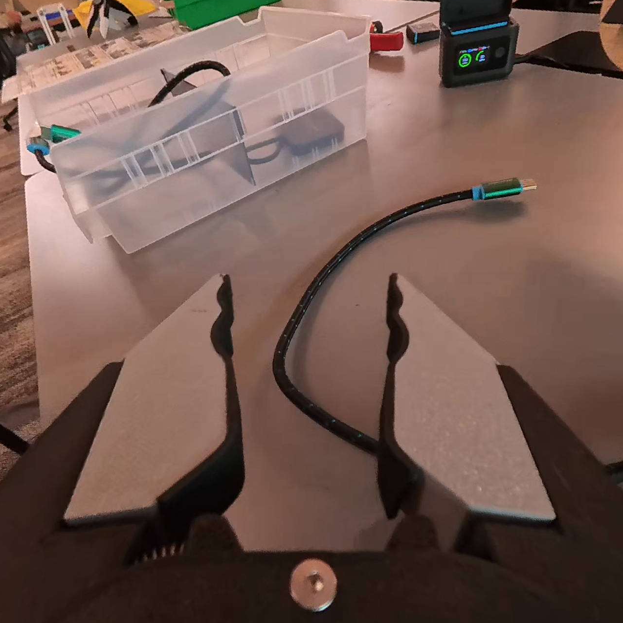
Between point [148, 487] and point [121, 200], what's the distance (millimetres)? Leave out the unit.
298
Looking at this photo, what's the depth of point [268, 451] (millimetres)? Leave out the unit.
197
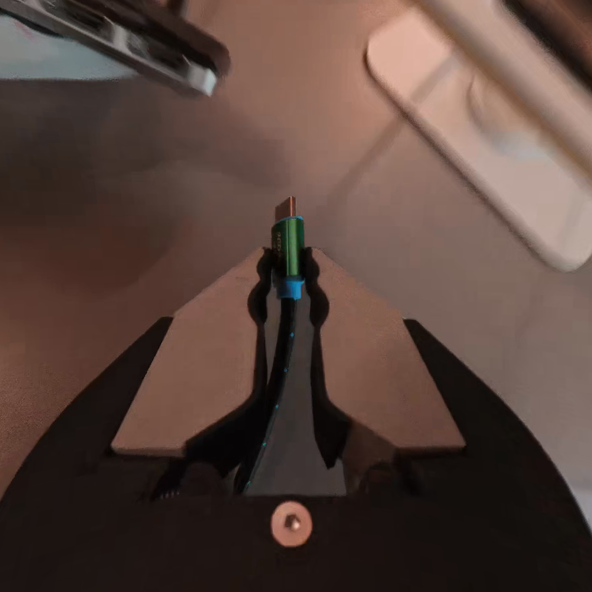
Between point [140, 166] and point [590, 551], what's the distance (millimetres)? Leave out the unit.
209
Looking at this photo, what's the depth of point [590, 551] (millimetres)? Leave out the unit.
53
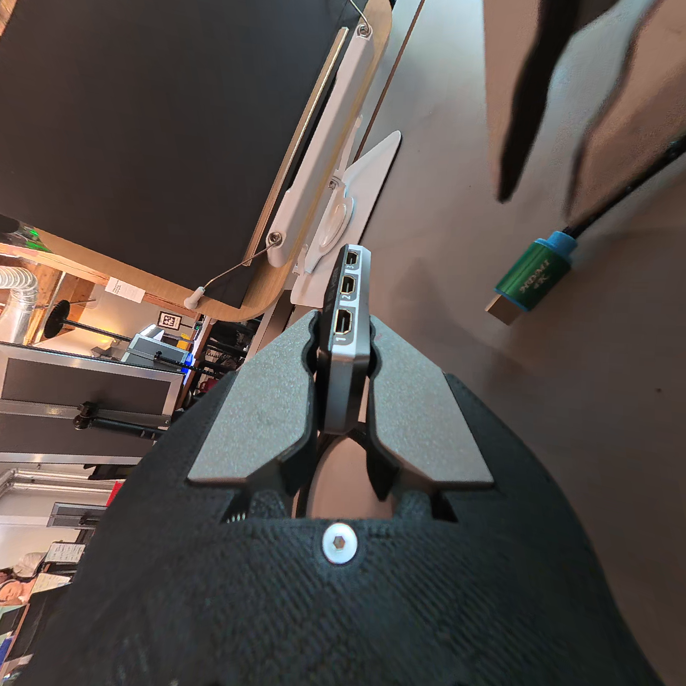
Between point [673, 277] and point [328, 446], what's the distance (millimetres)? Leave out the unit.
212
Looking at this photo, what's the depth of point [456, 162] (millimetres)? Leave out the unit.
225
